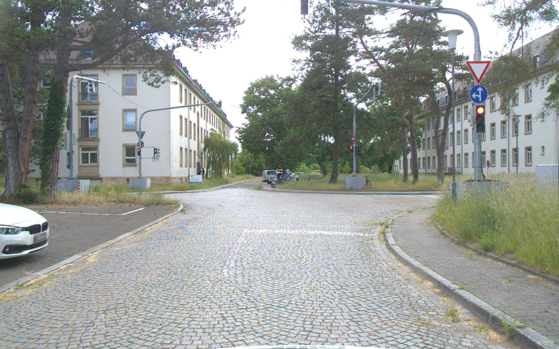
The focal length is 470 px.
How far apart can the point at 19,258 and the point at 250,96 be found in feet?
174

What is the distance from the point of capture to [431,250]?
8.96 metres

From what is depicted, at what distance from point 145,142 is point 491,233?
4371 centimetres

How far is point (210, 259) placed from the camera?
8409mm

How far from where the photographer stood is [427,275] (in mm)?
7021

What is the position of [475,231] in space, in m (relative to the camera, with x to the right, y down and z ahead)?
(3.74, 1.12, 9.18)

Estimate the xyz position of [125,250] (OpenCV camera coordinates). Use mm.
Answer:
(-3326, 1572, 9831)

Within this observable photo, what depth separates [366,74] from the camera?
1480 inches

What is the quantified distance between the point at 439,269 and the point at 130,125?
45.8 m

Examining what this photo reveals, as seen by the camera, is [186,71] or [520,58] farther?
[186,71]

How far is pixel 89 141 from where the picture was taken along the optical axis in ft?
158

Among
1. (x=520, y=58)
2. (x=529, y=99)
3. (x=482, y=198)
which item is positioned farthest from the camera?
(x=529, y=99)

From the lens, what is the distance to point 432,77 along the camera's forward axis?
33802 mm

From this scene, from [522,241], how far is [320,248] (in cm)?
377

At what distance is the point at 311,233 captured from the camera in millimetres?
11884

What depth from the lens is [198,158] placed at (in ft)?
214

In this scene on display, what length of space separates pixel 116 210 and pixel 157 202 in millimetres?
2210

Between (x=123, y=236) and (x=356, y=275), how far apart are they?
7124 mm

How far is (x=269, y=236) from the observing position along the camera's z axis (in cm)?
1129

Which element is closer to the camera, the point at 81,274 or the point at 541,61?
the point at 81,274

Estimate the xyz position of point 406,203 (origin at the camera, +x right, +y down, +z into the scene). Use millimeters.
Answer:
(6179, 1549, 23822)

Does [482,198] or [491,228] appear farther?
[482,198]

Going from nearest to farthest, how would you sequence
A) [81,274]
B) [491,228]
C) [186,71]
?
1. [81,274]
2. [491,228]
3. [186,71]
